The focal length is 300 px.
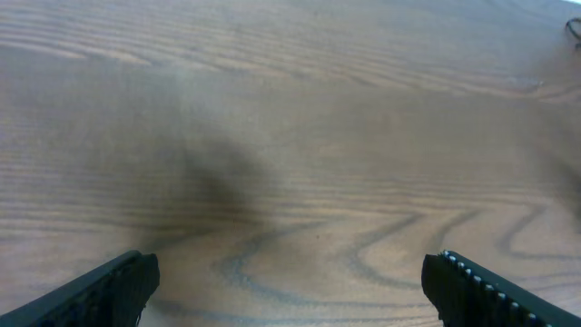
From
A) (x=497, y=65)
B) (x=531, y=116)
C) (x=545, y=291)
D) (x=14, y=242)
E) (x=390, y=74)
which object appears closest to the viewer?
(x=14, y=242)

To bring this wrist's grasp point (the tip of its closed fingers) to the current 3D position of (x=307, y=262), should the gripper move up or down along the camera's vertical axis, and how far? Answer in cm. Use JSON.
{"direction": "down", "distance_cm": 5.4}

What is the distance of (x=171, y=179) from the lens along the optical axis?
10.43 inches

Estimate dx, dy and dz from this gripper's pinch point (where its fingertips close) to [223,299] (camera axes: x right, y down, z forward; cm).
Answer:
(-5.4, 7.4, 13.8)

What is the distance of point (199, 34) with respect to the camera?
1.158 feet

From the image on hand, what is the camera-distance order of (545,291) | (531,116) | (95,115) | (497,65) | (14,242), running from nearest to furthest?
(14,242) < (95,115) < (545,291) < (531,116) < (497,65)

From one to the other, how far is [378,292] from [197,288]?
0.523 feet

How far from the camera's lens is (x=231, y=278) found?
242mm

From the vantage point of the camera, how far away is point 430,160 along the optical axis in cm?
36.3

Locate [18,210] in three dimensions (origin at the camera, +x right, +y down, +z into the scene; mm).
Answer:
(-209, 35, 222)

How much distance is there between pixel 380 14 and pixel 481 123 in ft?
0.76

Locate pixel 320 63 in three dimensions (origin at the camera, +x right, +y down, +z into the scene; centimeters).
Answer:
(3.7, -13.3, 38.8)

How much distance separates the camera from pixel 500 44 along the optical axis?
1.789 feet

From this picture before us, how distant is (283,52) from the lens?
37.9 centimetres

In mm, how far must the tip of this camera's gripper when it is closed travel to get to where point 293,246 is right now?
177

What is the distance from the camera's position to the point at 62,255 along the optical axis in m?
0.22

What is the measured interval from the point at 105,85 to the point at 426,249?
363 millimetres

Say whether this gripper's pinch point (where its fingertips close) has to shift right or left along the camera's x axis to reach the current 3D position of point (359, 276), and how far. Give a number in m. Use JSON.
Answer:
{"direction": "right", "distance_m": 0.062}

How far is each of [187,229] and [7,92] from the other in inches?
7.99

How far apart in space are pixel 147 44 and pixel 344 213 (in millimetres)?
283

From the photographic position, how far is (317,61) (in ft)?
1.27

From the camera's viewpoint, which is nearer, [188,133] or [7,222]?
[7,222]

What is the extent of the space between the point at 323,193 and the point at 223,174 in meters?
0.10

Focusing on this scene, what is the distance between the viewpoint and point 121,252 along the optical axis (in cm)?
22.8

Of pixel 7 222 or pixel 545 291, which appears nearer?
pixel 7 222

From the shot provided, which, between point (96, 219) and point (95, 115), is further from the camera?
point (95, 115)

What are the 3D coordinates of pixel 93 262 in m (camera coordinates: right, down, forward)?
(-0.151, 0.075, 0.220)
